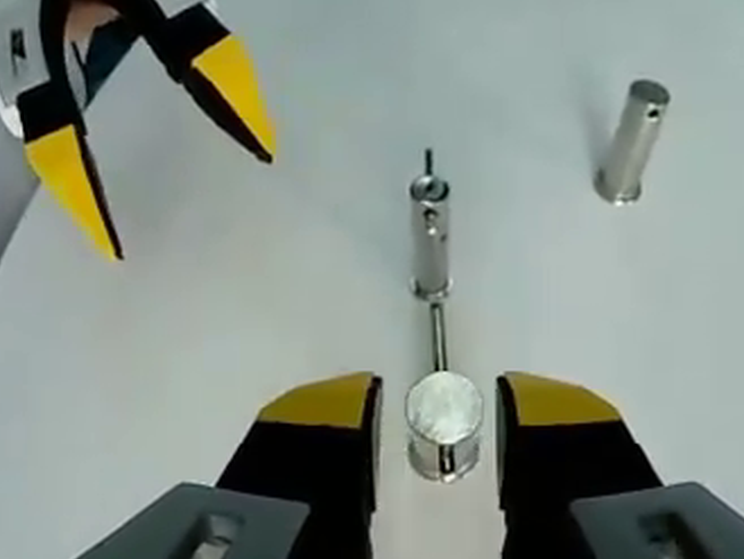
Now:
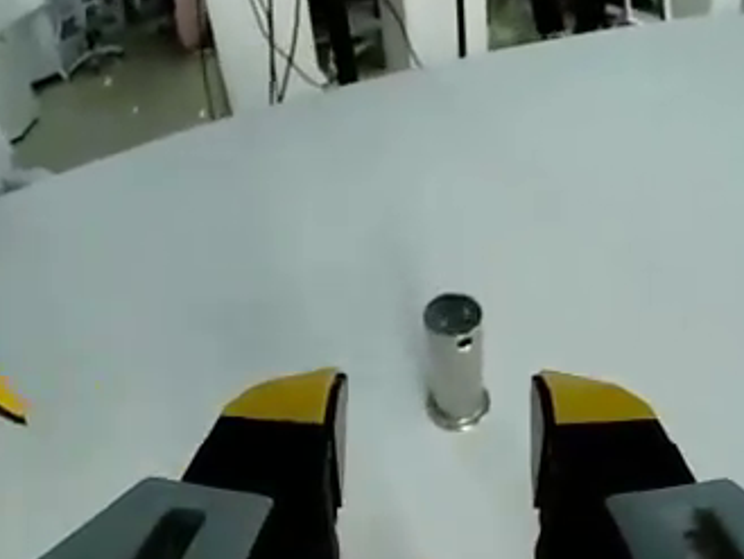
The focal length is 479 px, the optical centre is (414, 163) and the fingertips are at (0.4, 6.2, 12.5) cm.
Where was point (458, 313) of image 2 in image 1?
[652, 93]
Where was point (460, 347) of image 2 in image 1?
[649, 117]
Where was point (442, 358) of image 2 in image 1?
[627, 129]
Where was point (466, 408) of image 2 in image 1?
[626, 185]
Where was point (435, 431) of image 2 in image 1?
[597, 201]
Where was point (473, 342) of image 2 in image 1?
[658, 119]
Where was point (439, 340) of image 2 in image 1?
[634, 108]
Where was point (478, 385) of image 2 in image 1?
[639, 174]
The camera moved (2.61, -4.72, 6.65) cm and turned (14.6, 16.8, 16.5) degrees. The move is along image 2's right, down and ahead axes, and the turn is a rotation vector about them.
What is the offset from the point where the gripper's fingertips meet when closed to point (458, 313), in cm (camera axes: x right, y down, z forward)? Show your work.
In image 1: (652, 93)
Lens distortion: too large to triangulate
Estimated depth: about 15.3 cm
Right of the camera: about 1.5 cm
Down from the camera: about 5.0 cm
Offset = (right, down, depth) - fingertips = (1.5, 5.0, 15.3) - (0.4, 6.2, 12.5) = (1.1, -1.2, 2.8) cm
Between the fingers? no
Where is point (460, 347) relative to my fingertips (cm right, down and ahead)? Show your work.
In image 1: (649, 117)
Lens distortion: too large to triangulate
Estimated depth: about 14.9 cm
Right of the camera: about 1.5 cm
Down from the camera: about 6.1 cm
Offset = (right, down, depth) - fingertips = (1.5, 6.1, 14.9) - (0.4, 6.2, 12.5) = (1.1, -0.1, 2.4) cm
Between the fingers? no
